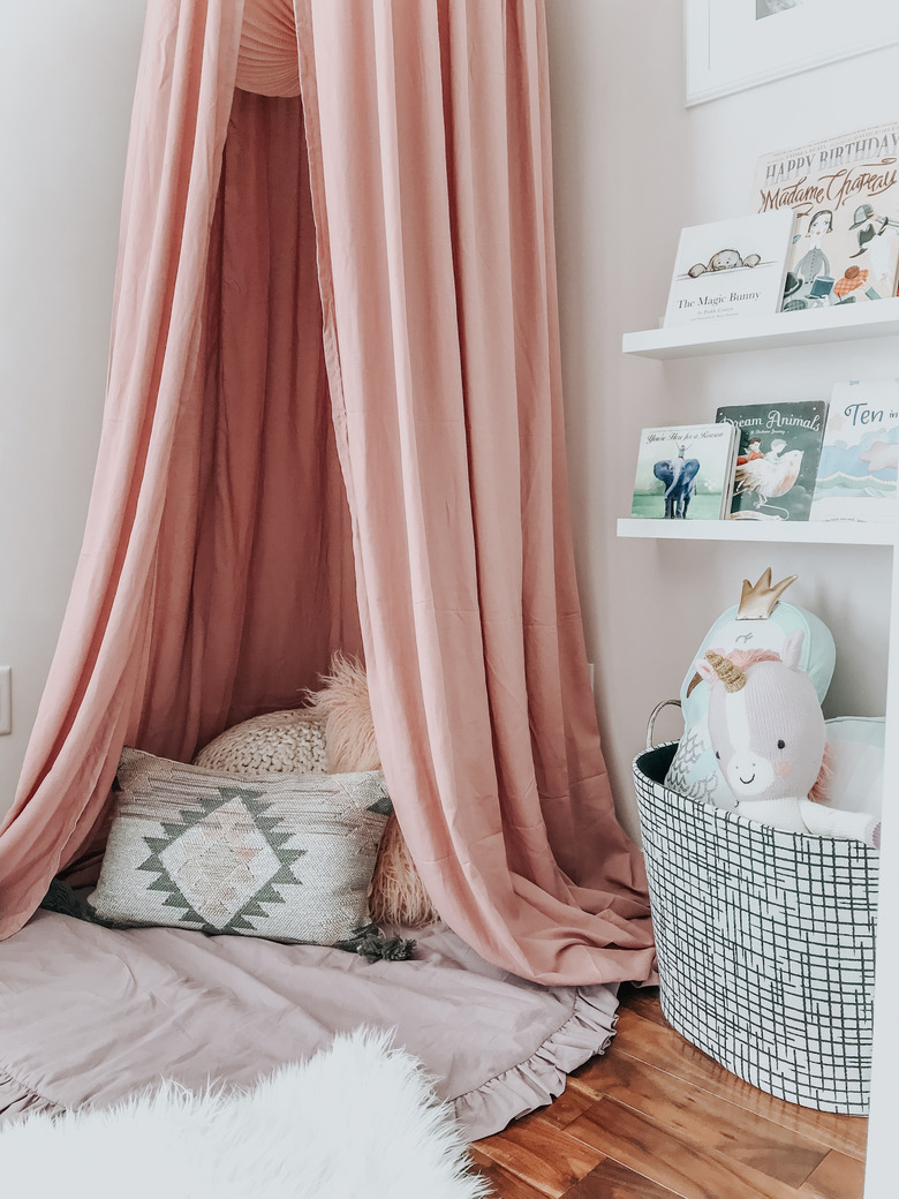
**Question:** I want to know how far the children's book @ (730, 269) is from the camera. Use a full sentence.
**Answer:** The z-distance from the camera to the children's book @ (730, 269) is 7.3 feet.

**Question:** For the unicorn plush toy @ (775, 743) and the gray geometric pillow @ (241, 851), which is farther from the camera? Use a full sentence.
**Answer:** Of the unicorn plush toy @ (775, 743) and the gray geometric pillow @ (241, 851), the more remote from the camera is the gray geometric pillow.

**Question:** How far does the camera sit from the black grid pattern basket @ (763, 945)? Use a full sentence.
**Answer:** The distance from the camera to the black grid pattern basket @ (763, 945) is 6.3 feet.

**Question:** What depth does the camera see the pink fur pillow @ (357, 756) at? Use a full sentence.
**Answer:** The camera is separated from the pink fur pillow @ (357, 756) by 8.0 feet.

